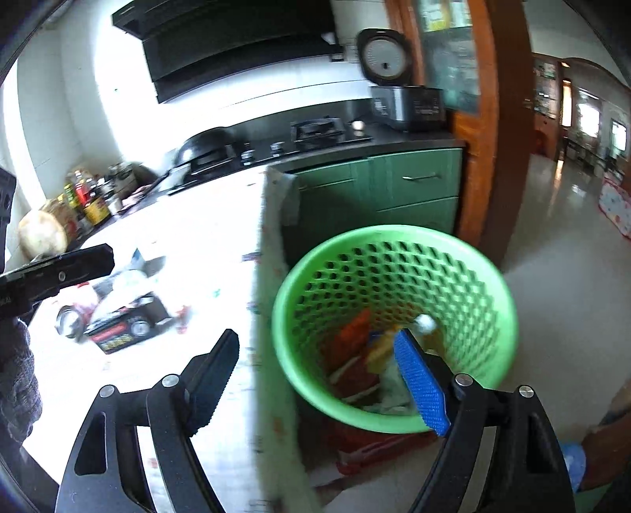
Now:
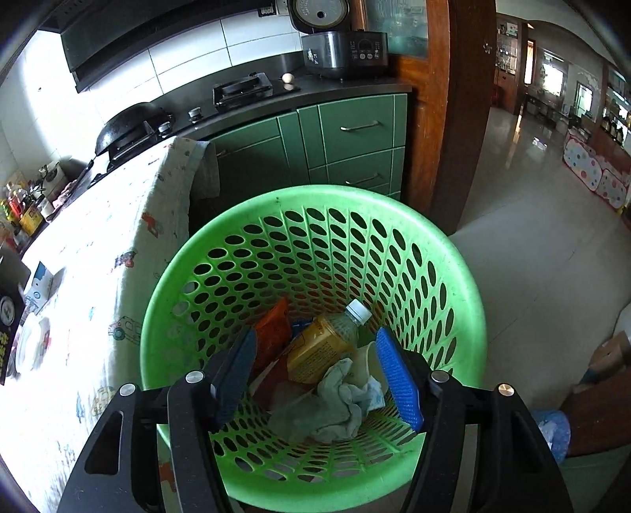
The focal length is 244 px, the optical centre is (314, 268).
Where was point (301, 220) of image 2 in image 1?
[391, 249]
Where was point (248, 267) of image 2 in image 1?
[348, 280]
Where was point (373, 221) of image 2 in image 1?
[444, 254]
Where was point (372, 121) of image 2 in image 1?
[431, 173]
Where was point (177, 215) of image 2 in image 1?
[276, 233]
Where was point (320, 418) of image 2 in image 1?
[392, 402]
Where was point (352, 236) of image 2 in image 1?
[427, 265]
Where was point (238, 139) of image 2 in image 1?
[317, 176]
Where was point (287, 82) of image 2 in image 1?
[358, 129]
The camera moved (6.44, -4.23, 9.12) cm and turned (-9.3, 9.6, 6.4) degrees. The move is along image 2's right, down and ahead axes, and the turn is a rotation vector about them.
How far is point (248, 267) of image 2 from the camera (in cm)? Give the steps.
Same point in image 1: (348, 280)
Lens distortion: small
Corrected for the turn = (348, 280) rotated by (9.3, -9.6, -6.4) degrees = (306, 239)
Shift in x = 306 - 248 = 58 px
Pixels from centre = 306 - 314 = -8 px
Depth = (focal length * move right - pixels from centre * move ahead) / shift = (244 * 6.44 - (-8) * 9.12) / 58 = (1571.36 - (-72.96)) / 58 = 1644.32 / 58 = 28.4 cm
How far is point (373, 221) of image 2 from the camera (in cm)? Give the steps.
Same point in image 1: (444, 254)
Lens distortion: too large to triangulate
Depth by eye: about 23.0 cm
